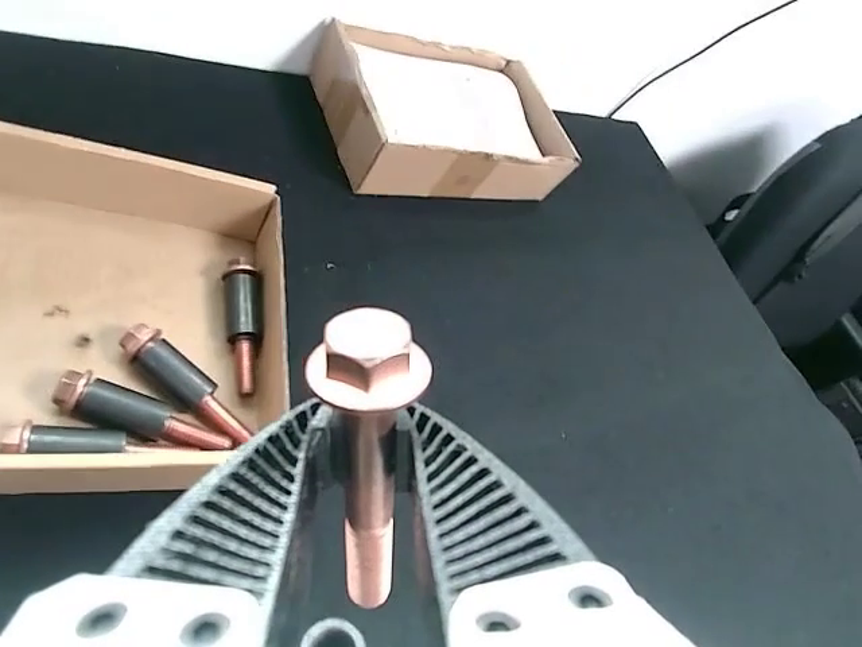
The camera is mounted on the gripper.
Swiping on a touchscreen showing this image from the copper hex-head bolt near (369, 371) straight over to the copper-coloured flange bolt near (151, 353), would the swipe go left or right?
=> Left.
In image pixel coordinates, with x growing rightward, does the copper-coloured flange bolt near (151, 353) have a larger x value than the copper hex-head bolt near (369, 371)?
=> No.
